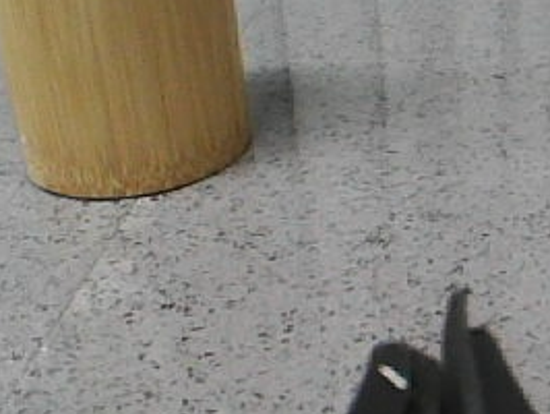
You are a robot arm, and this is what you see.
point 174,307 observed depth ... 11.6 inches.
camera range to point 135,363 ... 10.8 inches.
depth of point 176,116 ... 13.7 inches.
